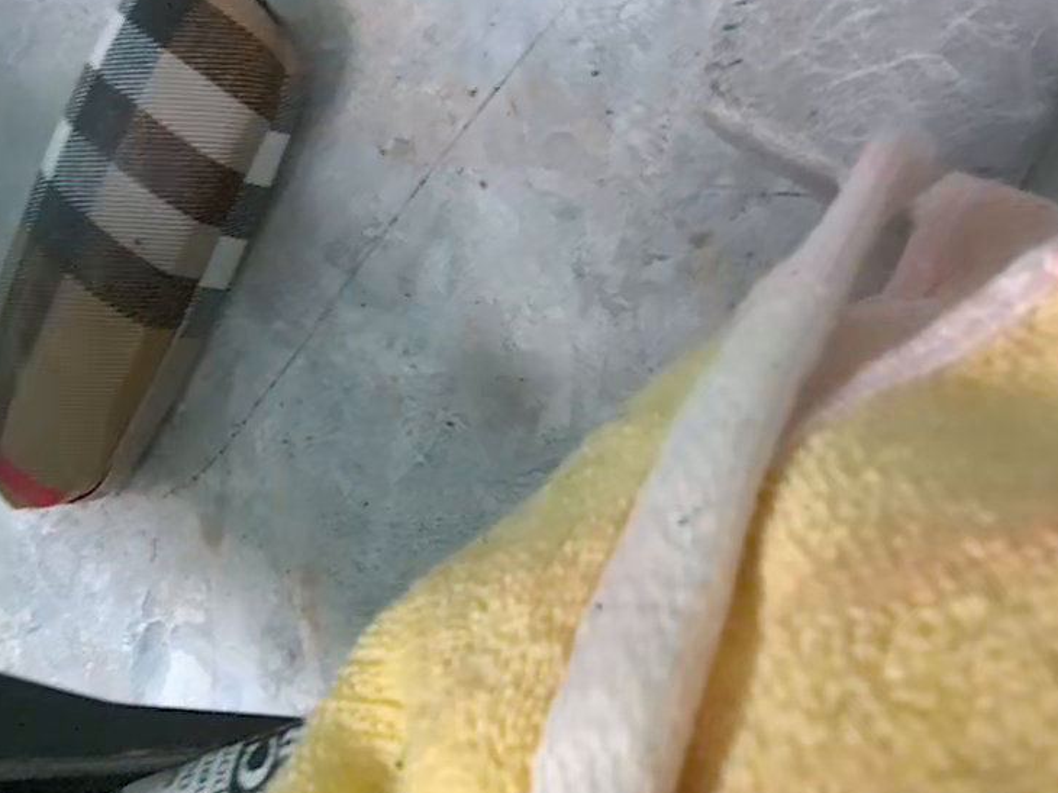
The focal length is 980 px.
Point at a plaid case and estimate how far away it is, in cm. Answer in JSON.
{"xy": [151, 194], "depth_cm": 27.2}
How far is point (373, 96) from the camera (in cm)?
28.4
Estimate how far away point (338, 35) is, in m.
0.291
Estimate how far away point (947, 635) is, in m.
0.077
